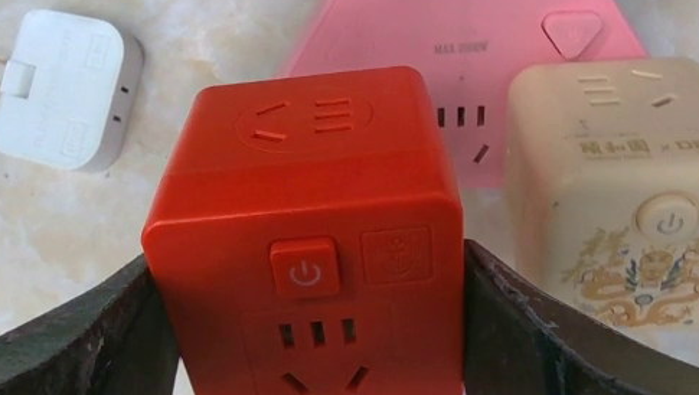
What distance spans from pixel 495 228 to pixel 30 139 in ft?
0.64

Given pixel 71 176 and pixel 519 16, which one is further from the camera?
pixel 71 176

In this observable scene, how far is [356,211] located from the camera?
0.11m

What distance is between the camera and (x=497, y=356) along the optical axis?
0.12m

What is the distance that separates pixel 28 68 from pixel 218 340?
0.20 meters

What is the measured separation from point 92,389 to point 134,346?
1.9 centimetres

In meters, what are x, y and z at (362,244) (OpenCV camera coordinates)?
(0.002, 0.008, 0.112)

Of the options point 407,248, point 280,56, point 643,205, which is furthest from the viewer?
point 280,56

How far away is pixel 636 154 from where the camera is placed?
0.14m

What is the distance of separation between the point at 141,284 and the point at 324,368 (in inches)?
1.58

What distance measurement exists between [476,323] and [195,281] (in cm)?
5.7

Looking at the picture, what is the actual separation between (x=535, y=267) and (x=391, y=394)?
5.3 cm

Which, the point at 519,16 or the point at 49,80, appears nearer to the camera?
the point at 519,16

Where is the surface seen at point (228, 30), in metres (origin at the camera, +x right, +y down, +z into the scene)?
(-0.052, -0.071, 0.264)

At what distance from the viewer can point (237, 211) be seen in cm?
11.0

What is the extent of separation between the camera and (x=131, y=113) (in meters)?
0.27

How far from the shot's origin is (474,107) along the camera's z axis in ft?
0.63

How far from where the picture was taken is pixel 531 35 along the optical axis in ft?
0.59

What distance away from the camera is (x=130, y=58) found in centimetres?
26.0

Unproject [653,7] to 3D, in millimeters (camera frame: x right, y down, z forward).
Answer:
(116, -73, 235)

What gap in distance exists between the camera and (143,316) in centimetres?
11.9

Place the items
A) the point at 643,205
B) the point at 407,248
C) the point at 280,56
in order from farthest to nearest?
1. the point at 280,56
2. the point at 643,205
3. the point at 407,248

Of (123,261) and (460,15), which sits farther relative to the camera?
(123,261)
